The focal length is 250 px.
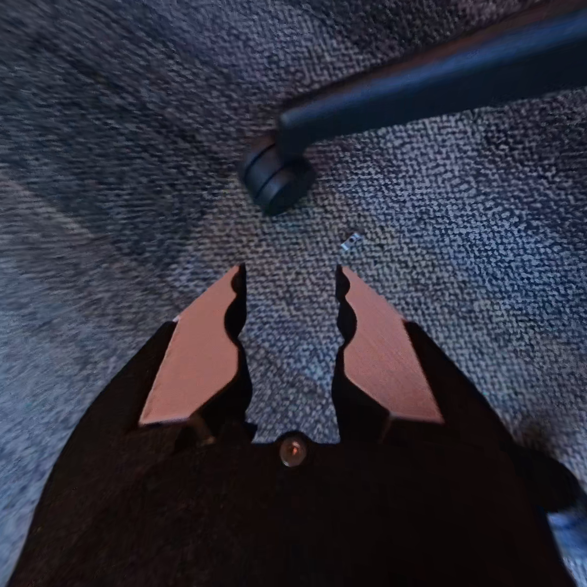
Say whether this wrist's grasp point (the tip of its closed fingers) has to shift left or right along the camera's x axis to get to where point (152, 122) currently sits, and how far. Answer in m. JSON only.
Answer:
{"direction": "left", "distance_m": 0.148}

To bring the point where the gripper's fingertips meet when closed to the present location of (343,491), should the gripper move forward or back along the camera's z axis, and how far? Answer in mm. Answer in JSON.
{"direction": "back", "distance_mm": 107}

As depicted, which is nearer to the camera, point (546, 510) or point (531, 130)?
point (546, 510)

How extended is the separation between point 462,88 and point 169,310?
0.287 metres

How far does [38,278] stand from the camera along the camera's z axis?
264 mm

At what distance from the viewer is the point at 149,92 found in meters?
0.258

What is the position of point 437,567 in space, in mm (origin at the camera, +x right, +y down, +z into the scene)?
(22, 42, 38)

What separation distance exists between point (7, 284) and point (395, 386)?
0.390 m

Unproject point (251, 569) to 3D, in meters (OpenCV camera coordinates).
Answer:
(-0.006, 0.042, 0.038)

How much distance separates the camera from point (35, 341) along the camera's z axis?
26.5cm

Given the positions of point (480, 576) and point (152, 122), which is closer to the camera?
point (480, 576)

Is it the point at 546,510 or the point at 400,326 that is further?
the point at 546,510

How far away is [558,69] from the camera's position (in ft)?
0.398

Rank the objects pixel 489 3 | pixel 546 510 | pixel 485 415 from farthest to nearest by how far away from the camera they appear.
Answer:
pixel 489 3, pixel 546 510, pixel 485 415

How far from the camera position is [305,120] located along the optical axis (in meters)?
0.159

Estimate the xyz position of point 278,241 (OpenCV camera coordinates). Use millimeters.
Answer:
(-16, -55, 258)

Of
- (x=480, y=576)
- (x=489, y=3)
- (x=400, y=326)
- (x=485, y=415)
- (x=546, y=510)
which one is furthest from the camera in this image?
(x=489, y=3)

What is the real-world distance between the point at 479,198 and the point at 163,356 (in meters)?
0.312

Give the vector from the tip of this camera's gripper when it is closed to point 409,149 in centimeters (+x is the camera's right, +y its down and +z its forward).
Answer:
(11.9, -13.3, 10.0)

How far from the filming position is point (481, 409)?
64 mm

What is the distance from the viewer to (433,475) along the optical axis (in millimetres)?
49

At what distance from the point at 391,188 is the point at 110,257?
0.304m

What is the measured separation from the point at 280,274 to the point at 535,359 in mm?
276

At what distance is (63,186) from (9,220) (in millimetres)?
70

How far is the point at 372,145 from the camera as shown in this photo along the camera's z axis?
0.831 feet

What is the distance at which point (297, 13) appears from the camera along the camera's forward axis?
25.2 centimetres

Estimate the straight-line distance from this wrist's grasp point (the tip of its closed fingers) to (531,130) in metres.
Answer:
0.299
